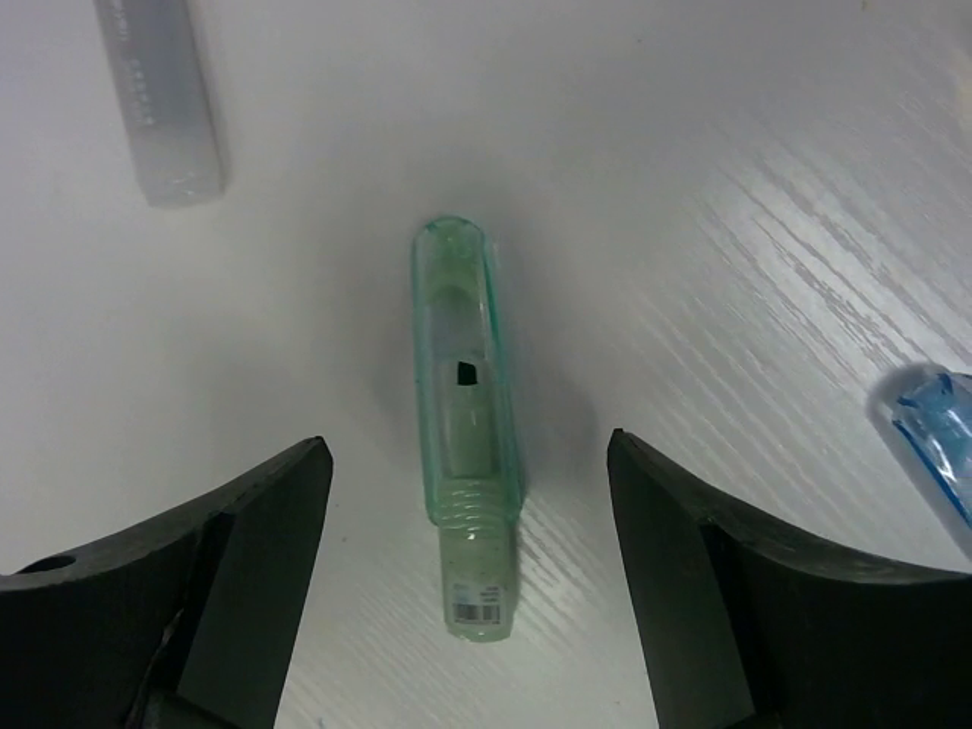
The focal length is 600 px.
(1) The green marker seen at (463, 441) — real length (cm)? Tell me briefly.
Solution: It's 11.7 cm long.
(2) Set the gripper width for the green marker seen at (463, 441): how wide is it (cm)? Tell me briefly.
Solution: I'd put it at 2.7 cm.
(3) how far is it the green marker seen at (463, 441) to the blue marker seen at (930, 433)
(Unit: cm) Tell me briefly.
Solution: About 11.4 cm, straight-line.
